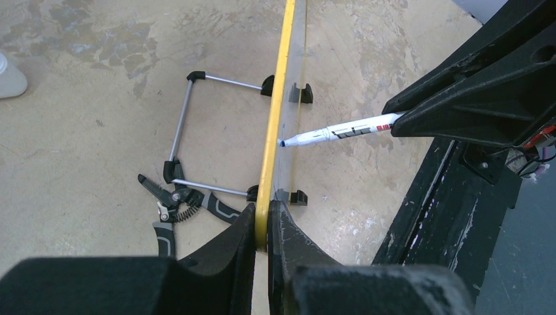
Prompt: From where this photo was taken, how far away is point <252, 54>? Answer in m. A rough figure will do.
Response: approx. 0.41 meters

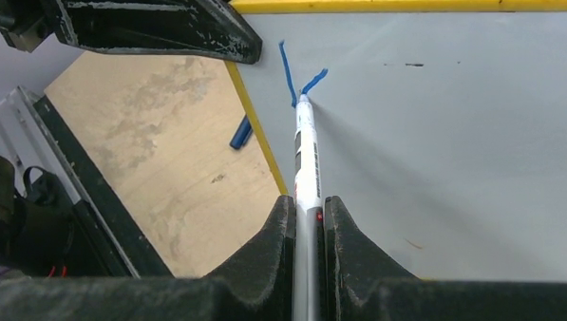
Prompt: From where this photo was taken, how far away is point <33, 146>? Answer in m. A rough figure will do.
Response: approx. 0.55 meters

